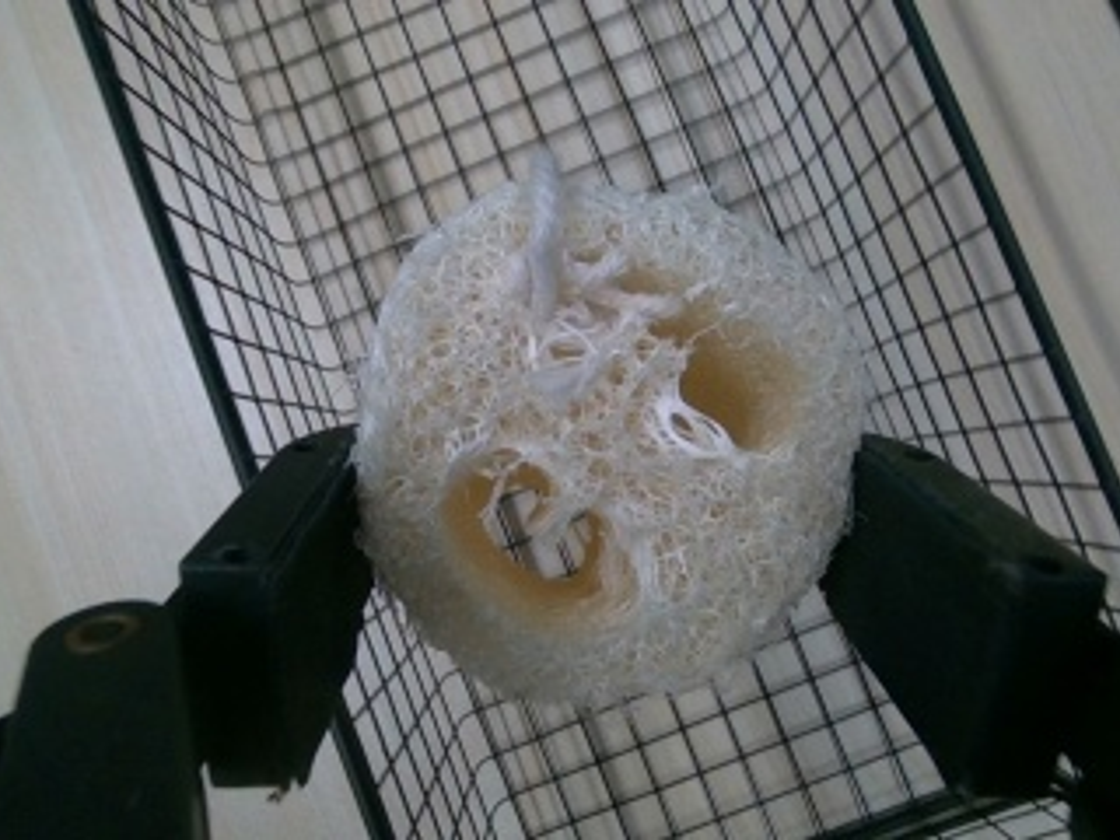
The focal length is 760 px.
Give the loofah sponge's coordinates in the camera frame, in inches, with axes x right, y down, z forward.
(0.3, 0.1, 3.2)
